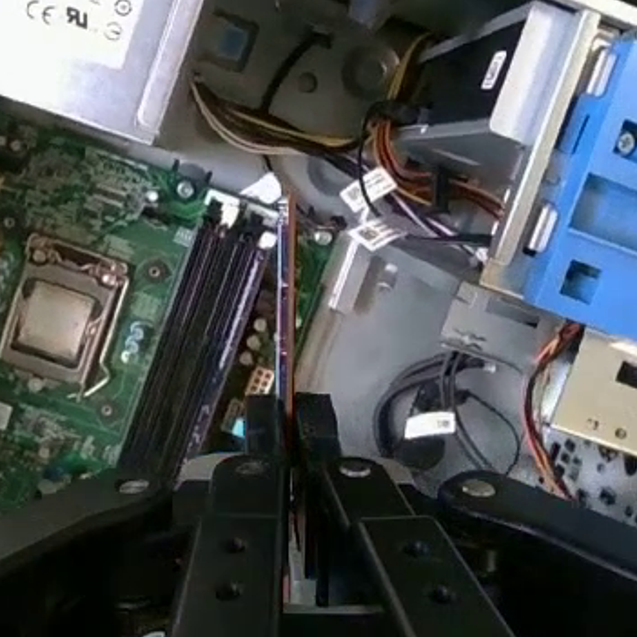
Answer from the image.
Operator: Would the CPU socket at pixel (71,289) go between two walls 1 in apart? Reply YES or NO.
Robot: NO
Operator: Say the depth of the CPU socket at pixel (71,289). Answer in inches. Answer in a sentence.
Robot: The scene depth at the CPU socket at pixel (71,289) is 13.8 in.
